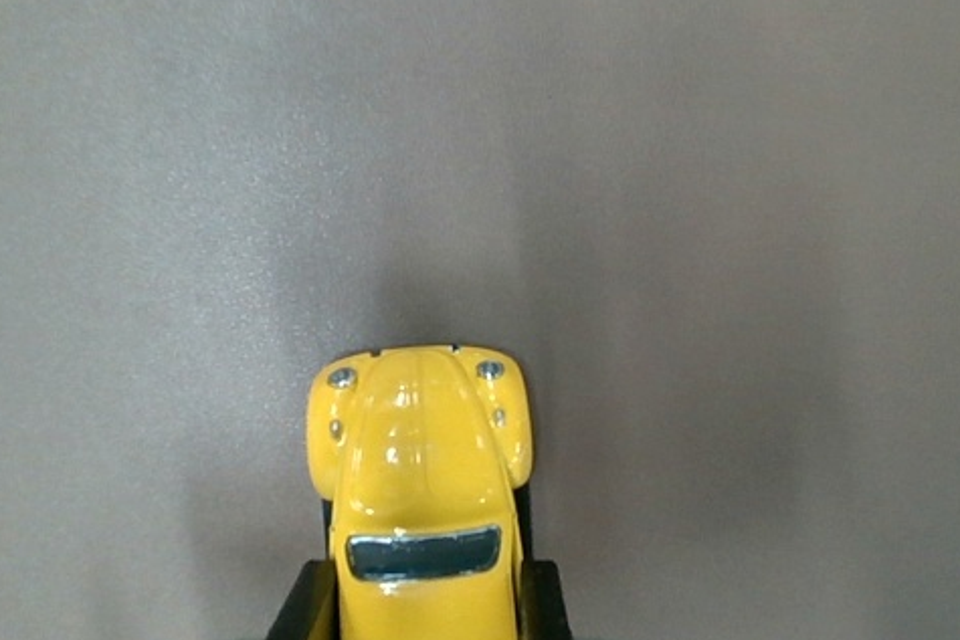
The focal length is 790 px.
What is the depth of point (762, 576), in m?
0.19
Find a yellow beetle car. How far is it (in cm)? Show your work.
Location: (419, 441)
Opposite edges: (336, 564), (520, 564)
Size in the image = 520 - 336 = 184 px
Actual size ≈ 3.6 cm
Depth = focal length * actual size / size in the image = 790 * 3.6 / 184 = 15.5 cm
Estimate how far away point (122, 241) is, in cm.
17.5
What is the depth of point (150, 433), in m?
0.18
